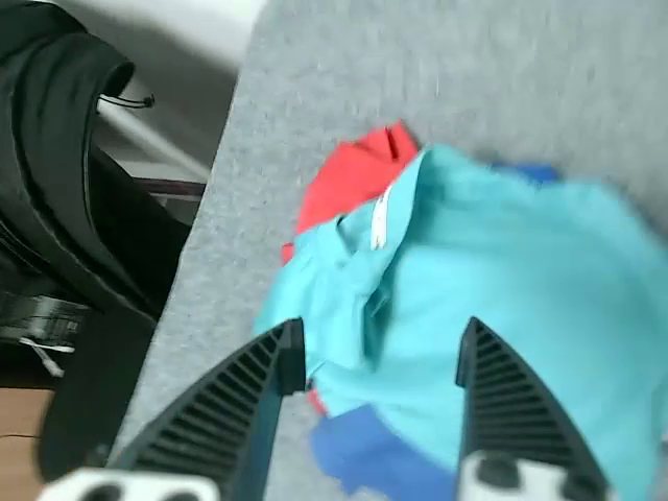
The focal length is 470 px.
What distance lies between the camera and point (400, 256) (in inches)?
10.20

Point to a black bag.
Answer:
[74,209]

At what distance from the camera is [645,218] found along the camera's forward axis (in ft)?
0.972

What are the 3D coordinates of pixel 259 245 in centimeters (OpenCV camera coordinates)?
(-6.6, -0.5, 42.3)

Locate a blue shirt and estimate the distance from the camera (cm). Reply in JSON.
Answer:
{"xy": [355, 454], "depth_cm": 28.6}

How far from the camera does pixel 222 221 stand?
17.73 inches

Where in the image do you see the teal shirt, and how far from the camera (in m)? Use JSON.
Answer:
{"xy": [522, 283], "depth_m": 0.228}

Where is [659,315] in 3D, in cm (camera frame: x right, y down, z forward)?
(14.5, 2.9, 21.0)

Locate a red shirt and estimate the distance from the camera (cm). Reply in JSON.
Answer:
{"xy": [351, 177], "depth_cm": 36.1}

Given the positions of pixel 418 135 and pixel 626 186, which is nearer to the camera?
pixel 626 186

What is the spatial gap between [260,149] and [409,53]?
0.161 metres

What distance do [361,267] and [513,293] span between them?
7.5 cm

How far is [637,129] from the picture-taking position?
1.020ft

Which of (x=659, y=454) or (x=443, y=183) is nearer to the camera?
(x=659, y=454)

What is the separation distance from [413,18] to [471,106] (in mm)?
107

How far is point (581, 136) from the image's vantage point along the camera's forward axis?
0.326m

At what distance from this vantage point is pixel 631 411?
8.15 inches

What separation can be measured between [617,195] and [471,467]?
0.260m

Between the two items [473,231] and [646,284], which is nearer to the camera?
[646,284]

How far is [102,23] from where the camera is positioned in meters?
0.793

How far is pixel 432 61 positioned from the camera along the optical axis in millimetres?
393
